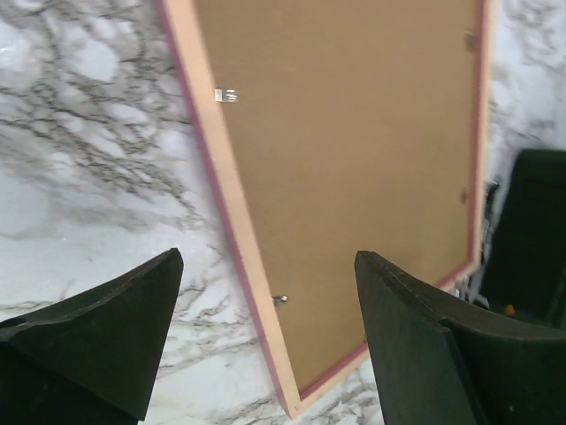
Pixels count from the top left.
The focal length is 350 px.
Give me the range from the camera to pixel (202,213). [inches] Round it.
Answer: I'd estimate 10 in.
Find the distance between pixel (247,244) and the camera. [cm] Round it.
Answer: Roughly 26 cm from the viewpoint.
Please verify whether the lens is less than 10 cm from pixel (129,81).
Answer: No.
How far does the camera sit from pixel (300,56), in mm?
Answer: Roughly 251 mm from the viewpoint.
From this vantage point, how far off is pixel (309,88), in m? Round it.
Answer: The depth is 0.26 m.
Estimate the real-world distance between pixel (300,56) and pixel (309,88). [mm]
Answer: Around 23 mm.
